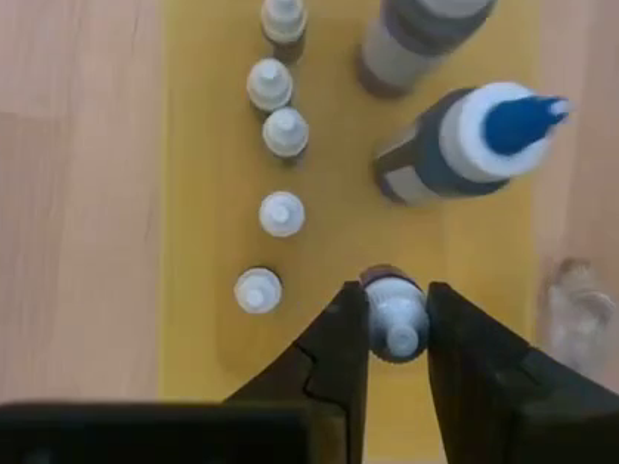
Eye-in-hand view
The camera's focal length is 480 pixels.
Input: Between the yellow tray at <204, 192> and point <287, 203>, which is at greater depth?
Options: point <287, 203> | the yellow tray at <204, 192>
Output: the yellow tray at <204, 192>
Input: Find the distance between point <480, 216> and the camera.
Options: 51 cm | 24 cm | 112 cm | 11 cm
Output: 24 cm
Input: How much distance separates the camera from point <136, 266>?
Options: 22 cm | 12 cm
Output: 22 cm
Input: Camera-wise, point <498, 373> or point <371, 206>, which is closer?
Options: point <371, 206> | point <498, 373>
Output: point <498, 373>
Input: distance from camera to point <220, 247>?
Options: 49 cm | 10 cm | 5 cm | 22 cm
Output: 22 cm
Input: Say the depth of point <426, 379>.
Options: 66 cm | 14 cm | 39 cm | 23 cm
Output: 23 cm
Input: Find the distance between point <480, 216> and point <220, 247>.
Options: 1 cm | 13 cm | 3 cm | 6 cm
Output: 13 cm
